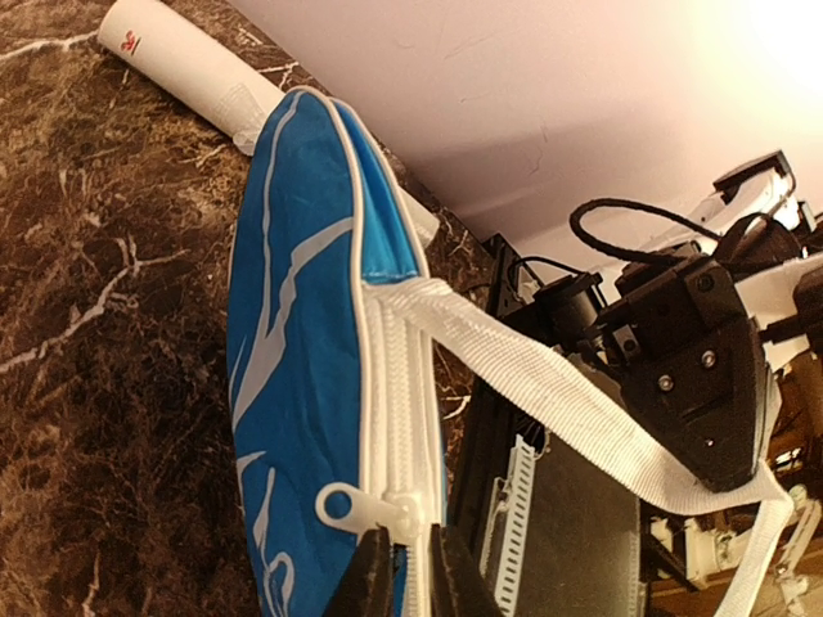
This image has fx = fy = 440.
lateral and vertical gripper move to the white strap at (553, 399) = 0.038 m to the right, 0.021 m up
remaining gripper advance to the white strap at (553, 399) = 0.029 m
